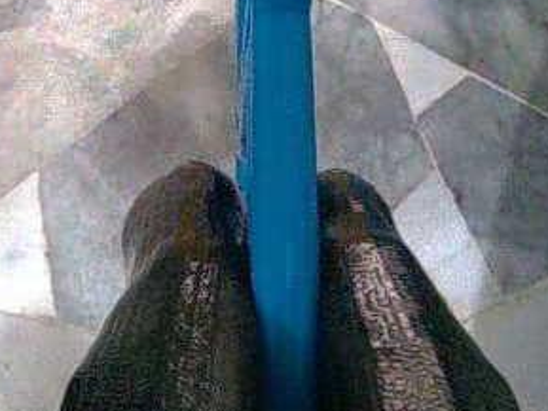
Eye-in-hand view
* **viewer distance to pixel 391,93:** 915 mm
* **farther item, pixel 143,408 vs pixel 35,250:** pixel 35,250
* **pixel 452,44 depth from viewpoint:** 959 mm
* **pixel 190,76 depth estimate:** 888 mm
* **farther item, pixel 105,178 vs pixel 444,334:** pixel 105,178
